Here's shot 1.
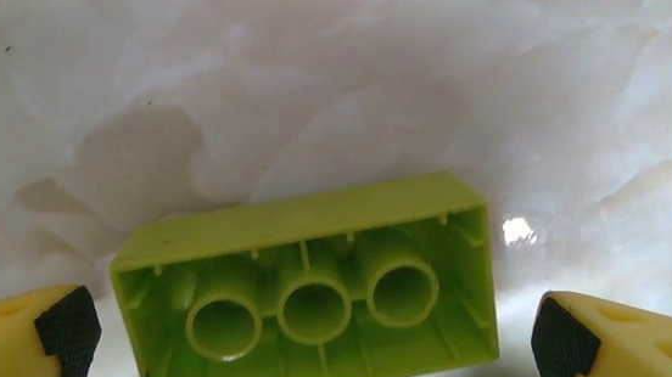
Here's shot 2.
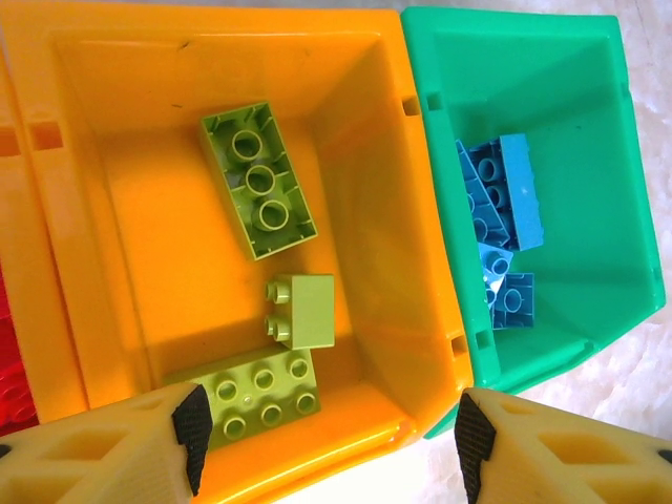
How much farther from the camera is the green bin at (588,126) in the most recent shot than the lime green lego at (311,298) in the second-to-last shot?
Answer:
11.3 cm
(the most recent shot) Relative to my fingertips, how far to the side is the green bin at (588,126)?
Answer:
Right by 12.8 cm
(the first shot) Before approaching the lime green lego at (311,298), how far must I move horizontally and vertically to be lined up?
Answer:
Left by 0.0 cm; up by 0.4 cm
